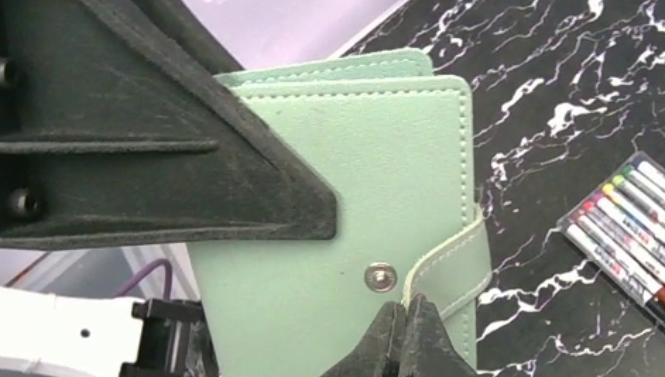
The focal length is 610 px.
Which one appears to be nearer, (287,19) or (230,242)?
(230,242)

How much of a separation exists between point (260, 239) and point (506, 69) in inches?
20.88

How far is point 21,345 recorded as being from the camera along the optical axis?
0.442 metres

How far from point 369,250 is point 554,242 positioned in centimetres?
40.4

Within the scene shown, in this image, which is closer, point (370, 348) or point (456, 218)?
point (370, 348)

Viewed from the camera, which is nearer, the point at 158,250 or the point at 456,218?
the point at 456,218

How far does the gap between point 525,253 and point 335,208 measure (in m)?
0.410

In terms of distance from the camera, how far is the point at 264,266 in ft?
0.563

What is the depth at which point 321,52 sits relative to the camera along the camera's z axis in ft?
2.523

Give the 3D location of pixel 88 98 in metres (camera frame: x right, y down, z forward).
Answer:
(-0.055, -0.020, 0.155)

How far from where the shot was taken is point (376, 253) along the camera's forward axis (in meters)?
0.166

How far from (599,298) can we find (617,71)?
0.236m

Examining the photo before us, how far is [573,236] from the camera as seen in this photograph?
1.661 feet

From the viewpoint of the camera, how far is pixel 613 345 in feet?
1.506

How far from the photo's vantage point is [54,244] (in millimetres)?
155

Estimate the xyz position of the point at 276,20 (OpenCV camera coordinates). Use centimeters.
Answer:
(-6.0, -19.1, 74.1)

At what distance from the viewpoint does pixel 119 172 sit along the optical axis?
16.0cm

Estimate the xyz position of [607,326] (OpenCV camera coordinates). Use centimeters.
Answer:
(22.6, 11.3, 46.7)

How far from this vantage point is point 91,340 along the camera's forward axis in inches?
18.21

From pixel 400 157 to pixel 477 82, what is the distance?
51.2 cm

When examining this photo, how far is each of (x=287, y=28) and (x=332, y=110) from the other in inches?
24.48

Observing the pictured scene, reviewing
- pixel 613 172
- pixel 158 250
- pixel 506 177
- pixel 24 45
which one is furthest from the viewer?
pixel 158 250

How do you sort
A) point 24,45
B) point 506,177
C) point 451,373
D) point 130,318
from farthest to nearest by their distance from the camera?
1. point 506,177
2. point 130,318
3. point 24,45
4. point 451,373
